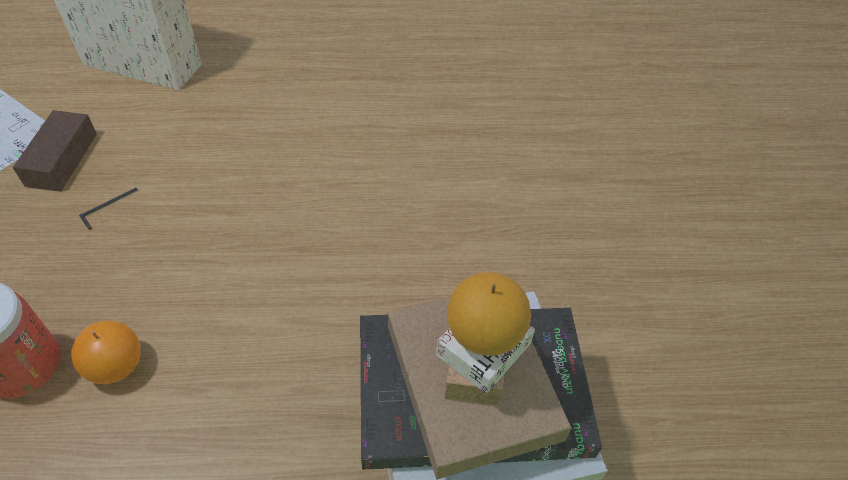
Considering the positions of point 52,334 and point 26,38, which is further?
point 26,38

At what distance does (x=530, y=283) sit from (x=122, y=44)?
637 millimetres

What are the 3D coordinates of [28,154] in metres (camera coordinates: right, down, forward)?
(-0.483, -0.104, 0.851)

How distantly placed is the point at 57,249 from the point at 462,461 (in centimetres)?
55.0

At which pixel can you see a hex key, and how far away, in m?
(103,205), 0.848 m

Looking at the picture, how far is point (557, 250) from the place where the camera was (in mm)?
829

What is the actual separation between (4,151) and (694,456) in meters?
0.899

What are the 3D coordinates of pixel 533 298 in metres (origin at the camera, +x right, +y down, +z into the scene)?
(0.111, 0.059, 0.706)

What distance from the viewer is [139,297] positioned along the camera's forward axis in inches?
30.43

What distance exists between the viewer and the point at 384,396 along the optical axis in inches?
24.02

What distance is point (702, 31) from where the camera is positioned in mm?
1104

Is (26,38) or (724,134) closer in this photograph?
(724,134)

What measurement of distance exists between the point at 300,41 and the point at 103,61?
11.05 inches

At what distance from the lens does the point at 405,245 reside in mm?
827

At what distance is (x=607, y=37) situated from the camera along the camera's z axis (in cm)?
108.7

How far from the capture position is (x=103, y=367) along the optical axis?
670 mm

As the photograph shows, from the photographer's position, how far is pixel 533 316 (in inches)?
26.17

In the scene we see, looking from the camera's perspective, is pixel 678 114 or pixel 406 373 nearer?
pixel 406 373
